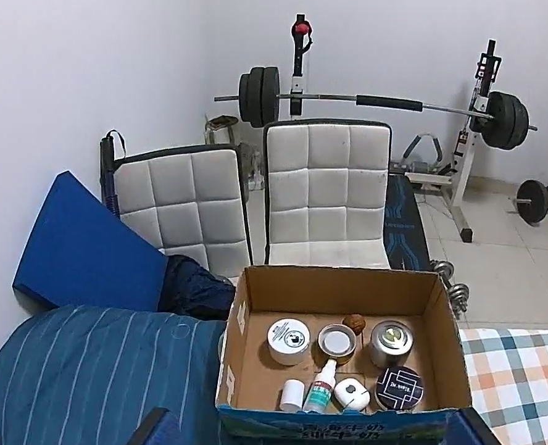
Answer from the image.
What's the depth to the spot at pixel (160, 308) (cm)? Round it. Digits only.
99
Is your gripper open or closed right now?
My gripper is open.
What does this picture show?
It shows a cardboard box of small containers and other items in a room with white padded seats and weightlifting equipment behind it.
Distance of the barbell rack at (370, 101) relative to the plaid sheet at (537, 399) (cm)? Round it. Digits only.
166
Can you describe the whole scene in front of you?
An open cardboard box holding round tins, a small bottle, a walnut-like object and other small items sits in front of me, with a blue striped fabric on the left and a plaid cloth on the right. Behind it are two white quilted floor chairs and a blue cushion. At the back, a loaded barbell rests on a rack against a white wall.
Give me the range from the camera to the open cardboard box at (450, 343). [cm] Round it. Digits only.
50
I'd like to know the distance between the black round tin at (398, 388) and the open cardboard box at (450, 343). [cm] Round it. Digits only.
11
